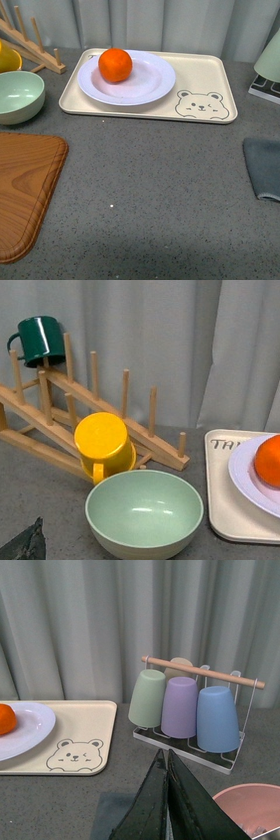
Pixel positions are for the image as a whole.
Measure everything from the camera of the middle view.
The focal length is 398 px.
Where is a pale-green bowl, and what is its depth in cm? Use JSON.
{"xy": [143, 514], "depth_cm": 52.1}
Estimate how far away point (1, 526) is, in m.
0.501
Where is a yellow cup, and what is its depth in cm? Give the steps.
Pixel: (103, 445)
Edges: (91, 414), (115, 474)
Apparent size = √((115 − 91)² + (474 − 414)²) = 65 px
Real size ≈ 8.4 cm
Depth = focal length × real size ÷ apparent size = 398 × 8.4 ÷ 65 = 51.4 cm
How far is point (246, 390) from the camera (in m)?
0.708
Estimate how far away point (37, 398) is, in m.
0.700
